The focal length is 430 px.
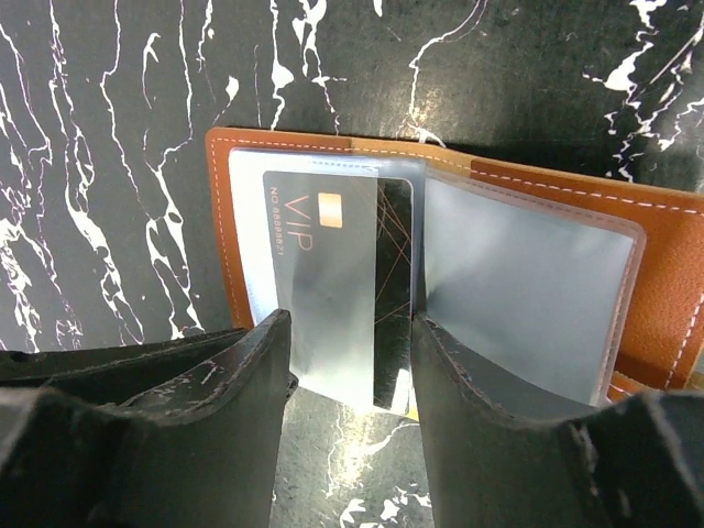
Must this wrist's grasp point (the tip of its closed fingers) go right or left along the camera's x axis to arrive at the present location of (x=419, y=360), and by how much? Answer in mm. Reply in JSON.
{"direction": "right", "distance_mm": 20}

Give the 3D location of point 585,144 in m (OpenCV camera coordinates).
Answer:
(0.060, -0.032, 0.111)

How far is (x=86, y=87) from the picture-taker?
180mm

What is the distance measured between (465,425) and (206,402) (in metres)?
0.046

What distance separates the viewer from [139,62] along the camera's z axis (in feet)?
0.534

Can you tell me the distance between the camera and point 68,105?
18.9 cm

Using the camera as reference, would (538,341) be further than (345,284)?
No

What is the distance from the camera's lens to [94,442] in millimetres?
42

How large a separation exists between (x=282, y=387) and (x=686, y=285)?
108 millimetres

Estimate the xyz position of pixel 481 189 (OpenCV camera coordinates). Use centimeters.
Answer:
(3.2, -2.0, 11.0)

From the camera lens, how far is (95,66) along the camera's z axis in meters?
0.173

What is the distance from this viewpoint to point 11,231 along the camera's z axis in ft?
0.820

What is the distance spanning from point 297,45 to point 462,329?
10.2cm

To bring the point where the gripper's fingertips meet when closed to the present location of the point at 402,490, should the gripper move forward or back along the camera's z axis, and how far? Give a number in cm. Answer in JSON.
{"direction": "forward", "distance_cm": 4.3}

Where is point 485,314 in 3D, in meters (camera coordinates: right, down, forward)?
(0.037, 0.013, 0.122)

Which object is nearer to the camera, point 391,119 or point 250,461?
point 250,461

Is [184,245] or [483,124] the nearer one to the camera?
[483,124]

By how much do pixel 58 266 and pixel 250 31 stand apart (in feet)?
0.610

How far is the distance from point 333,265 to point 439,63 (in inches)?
2.71

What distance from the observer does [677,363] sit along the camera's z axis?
0.344 feet

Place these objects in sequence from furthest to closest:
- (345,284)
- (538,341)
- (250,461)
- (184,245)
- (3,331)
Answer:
(3,331) > (184,245) > (345,284) > (538,341) > (250,461)

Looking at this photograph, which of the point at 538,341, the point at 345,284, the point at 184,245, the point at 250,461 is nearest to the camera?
the point at 250,461

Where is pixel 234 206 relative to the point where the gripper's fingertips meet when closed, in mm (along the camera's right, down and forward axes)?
(-42, -42, 8)

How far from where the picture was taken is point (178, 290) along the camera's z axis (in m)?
0.205

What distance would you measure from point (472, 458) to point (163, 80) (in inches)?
6.48

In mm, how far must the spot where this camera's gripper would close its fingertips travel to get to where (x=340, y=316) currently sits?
5

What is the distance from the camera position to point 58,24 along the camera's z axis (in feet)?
0.567
